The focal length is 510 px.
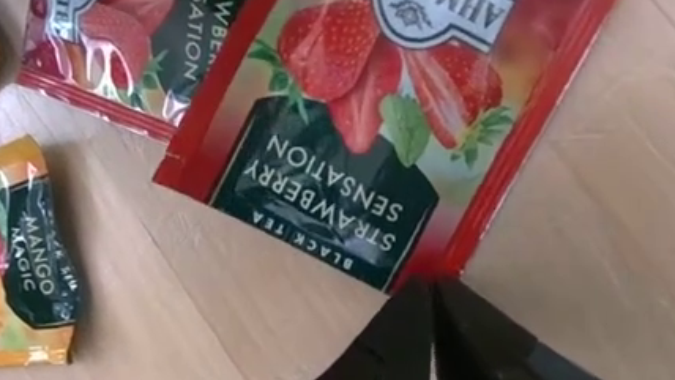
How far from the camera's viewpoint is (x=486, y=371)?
6.8 cm

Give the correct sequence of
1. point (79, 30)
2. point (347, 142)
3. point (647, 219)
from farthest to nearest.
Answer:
point (79, 30) > point (347, 142) > point (647, 219)

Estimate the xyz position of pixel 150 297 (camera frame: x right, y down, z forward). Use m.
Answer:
(-0.049, 0.029, 0.140)

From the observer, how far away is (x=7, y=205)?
0.521 feet

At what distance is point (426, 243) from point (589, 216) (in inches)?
1.27

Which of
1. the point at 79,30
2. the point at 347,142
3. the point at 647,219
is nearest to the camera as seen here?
the point at 647,219

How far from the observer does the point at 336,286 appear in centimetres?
11.5

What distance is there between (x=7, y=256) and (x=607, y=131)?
0.165 metres

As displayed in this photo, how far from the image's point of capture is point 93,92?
0.464 ft

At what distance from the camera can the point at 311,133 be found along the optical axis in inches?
4.45

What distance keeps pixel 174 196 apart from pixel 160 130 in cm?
1.7

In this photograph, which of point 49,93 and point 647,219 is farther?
point 49,93

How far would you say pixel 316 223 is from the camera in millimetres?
114

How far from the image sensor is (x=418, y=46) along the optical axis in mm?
103

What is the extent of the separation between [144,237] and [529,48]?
0.105 m

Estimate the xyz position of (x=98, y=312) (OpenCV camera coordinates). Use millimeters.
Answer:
(-66, 35, 150)

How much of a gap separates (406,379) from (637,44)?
7.2cm

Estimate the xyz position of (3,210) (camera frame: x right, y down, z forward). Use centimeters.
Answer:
(-9.6, 0.6, 16.0)

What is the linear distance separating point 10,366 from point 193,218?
0.286 ft

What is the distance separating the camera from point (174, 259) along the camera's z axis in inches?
5.35

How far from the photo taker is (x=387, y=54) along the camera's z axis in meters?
0.105

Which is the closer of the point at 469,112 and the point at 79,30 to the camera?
the point at 469,112
